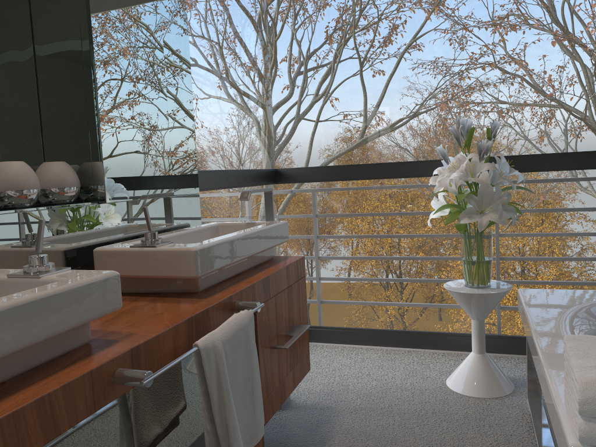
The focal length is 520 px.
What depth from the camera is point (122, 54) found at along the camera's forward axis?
1743 mm

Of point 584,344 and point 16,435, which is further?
point 584,344

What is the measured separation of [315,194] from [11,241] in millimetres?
6470

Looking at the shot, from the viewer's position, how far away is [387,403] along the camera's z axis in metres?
2.31

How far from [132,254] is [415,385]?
1.61 meters

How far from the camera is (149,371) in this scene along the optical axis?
0.99 metres

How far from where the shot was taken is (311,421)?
2180mm

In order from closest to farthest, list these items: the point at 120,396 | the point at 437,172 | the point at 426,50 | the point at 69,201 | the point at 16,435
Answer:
the point at 16,435
the point at 120,396
the point at 69,201
the point at 437,172
the point at 426,50

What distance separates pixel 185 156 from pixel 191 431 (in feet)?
3.77

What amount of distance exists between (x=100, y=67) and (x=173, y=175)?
53 centimetres

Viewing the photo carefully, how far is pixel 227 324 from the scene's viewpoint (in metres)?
1.29

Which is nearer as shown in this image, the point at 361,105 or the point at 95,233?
the point at 95,233

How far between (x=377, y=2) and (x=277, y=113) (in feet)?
4.99

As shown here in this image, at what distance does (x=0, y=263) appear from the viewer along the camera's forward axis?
130cm

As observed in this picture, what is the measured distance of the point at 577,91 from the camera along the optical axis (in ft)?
13.6

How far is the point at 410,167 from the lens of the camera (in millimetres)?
2901

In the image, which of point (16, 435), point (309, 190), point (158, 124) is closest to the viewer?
point (16, 435)

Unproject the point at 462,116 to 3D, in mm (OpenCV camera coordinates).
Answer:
(743, -460, 2334)

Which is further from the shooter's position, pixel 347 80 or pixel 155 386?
pixel 347 80

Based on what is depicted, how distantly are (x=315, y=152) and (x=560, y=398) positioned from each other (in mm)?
4491

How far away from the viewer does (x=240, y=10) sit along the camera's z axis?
4915 mm

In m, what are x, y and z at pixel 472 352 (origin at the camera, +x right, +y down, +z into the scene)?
(0.83, 0.64, 2.45)

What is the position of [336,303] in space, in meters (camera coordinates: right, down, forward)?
(0.54, 1.22, 7.37)
